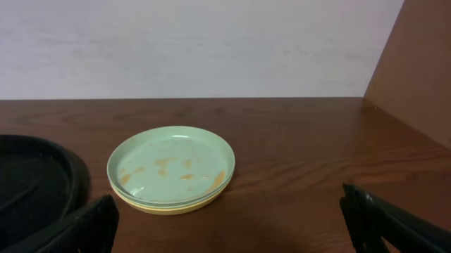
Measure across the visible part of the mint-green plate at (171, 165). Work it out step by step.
Real span ≈ 18.0 cm
Edge pixels: (107, 167), (233, 167)
Span in pixels = 233 − 107 = 126 px
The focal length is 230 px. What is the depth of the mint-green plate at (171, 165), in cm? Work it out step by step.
Distance from the camera = focal length × real span / span in pixels = 230 × 18.0 / 126 = 32.9 cm
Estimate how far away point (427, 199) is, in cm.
34.2
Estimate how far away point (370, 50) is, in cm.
62.6
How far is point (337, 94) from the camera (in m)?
0.68
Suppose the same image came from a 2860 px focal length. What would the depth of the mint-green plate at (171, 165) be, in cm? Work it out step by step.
Distance from the camera = focal length × real span / span in pixels = 2860 × 18.0 / 126 = 408.6 cm
